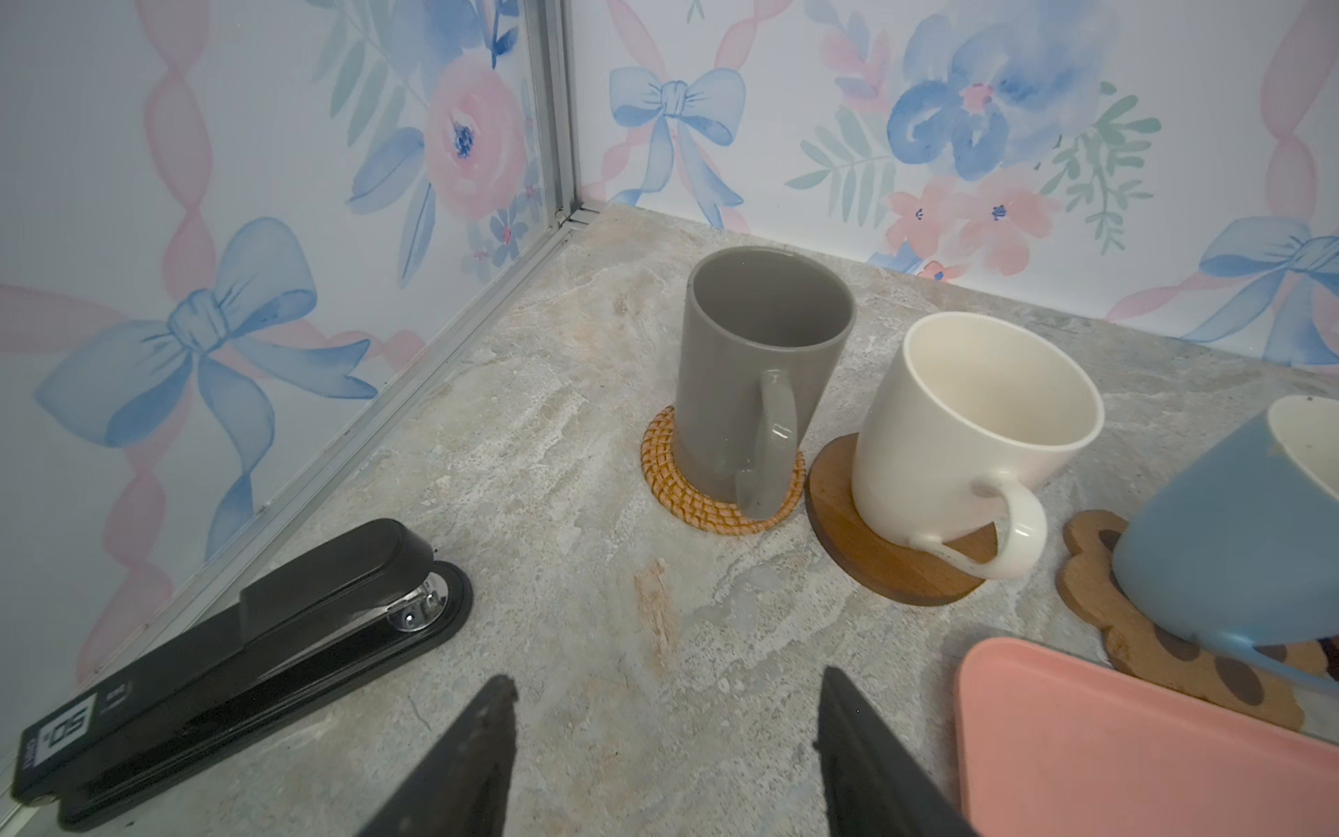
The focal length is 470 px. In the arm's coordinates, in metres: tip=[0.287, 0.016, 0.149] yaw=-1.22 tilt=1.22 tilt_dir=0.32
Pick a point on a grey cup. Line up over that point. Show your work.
Grey cup: at (769, 309)
Spot straight below the gripper: (638, 794)
Error right in the image ≈ 0.063 m
Error up in the image ≈ 0.189 m
Image right, in the arm's axes = (cos(yaw), sin(yaw)) = (cos(-1.22), sin(-1.22)) = (0.344, -0.939)
Image up, in the arm's axes = (-sin(yaw), cos(yaw)) = (0.939, 0.344)
Move = error right × image right + error up × image up = 0.063 × (0.344, -0.939) + 0.189 × (0.939, 0.344) = (0.199, 0.006) m
Target = tip + move = (0.287, 0.016) + (0.199, 0.006) = (0.486, 0.022) m
Length of the move = √(0.199² + 0.006²) = 0.199 m
Lined up before the move (within 0.02 m)? 0.199 ≥ 0.02, so no
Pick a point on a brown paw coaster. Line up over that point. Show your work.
Brown paw coaster: at (1146, 652)
Spot straight below the gripper: (638, 794)
Error right in the image ≈ 0.255 m
Error up in the image ≈ 0.054 m
Image right, in the arm's axes = (cos(yaw), sin(yaw)) = (cos(-1.22), sin(-1.22)) = (0.344, -0.939)
Image up, in the arm's axes = (-sin(yaw), cos(yaw)) = (0.939, 0.344)
Move = error right × image right + error up × image up = 0.255 × (0.344, -0.939) + 0.054 × (0.939, 0.344) = (0.138, -0.221) m
Target = tip + move = (0.287, 0.016) + (0.138, -0.221) = (0.425, -0.205) m
Length of the move = √(0.138² + (-0.221)²) = 0.261 m
Lined up before the move (within 0.02 m)? 0.261 ≥ 0.02, so no
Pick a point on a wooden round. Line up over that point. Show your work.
Wooden round: at (904, 573)
Spot straight below the gripper: (638, 794)
Error right in the image ≈ 0.139 m
Error up in the image ≈ 0.089 m
Image right, in the arm's axes = (cos(yaw), sin(yaw)) = (cos(-1.22), sin(-1.22)) = (0.344, -0.939)
Image up, in the arm's axes = (-sin(yaw), cos(yaw)) = (0.939, 0.344)
Move = error right × image right + error up × image up = 0.139 × (0.344, -0.939) + 0.089 × (0.939, 0.344) = (0.131, -0.100) m
Target = tip + move = (0.287, 0.016) + (0.131, -0.100) = (0.418, -0.084) m
Length of the move = √(0.131² + (-0.100)²) = 0.165 m
Lined up before the move (within 0.02 m)? 0.165 ≥ 0.02, so no
